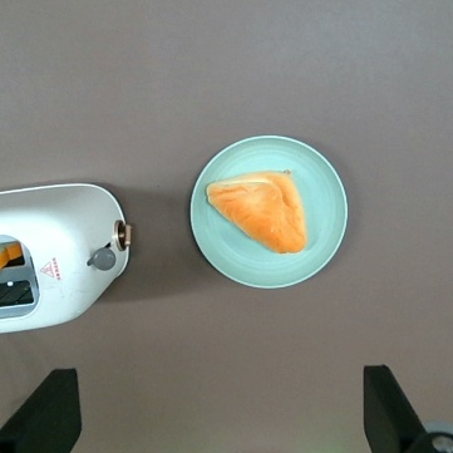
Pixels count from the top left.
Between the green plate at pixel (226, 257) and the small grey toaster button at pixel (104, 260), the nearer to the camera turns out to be the small grey toaster button.
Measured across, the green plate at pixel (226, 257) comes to 203 mm.
